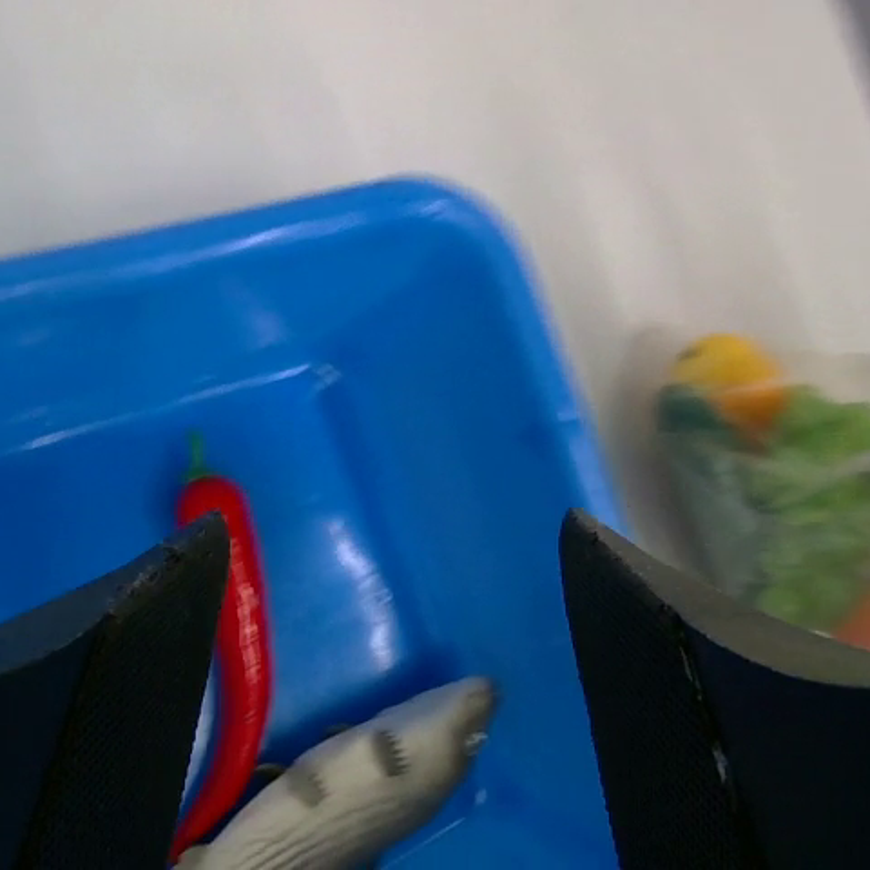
What is the lateral distance, with direction, from the gripper tips to the red chili near (234, 635) (cm)? Answer: left: 6.6
How far do I need to slide sideways to line up with the grey fish near (359, 789) (cm)? Answer: left: 1.2
What's the camera depth reading for the red chili near (234, 635) (cm)? Digits only. Answer: 29.9
